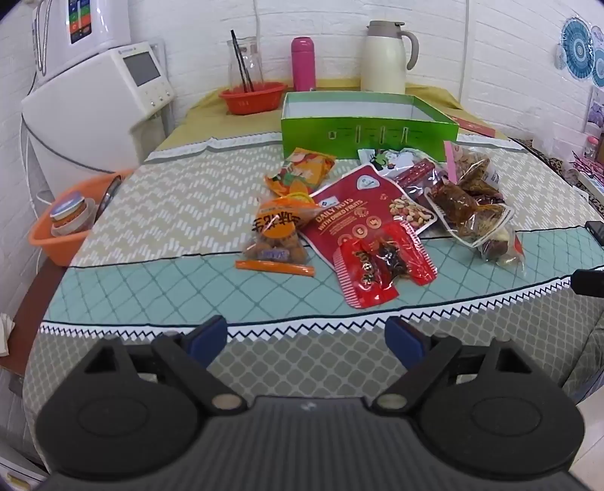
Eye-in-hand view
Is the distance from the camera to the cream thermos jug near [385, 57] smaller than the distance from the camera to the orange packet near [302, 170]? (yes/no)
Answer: no
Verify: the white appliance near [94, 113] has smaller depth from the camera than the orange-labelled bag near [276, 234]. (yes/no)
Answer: no
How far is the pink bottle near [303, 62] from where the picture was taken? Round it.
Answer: 64 cm
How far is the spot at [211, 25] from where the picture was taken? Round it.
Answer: 58 cm
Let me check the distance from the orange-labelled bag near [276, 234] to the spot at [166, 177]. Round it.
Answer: 29 cm
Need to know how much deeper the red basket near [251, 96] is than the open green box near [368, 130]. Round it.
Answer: 22 cm
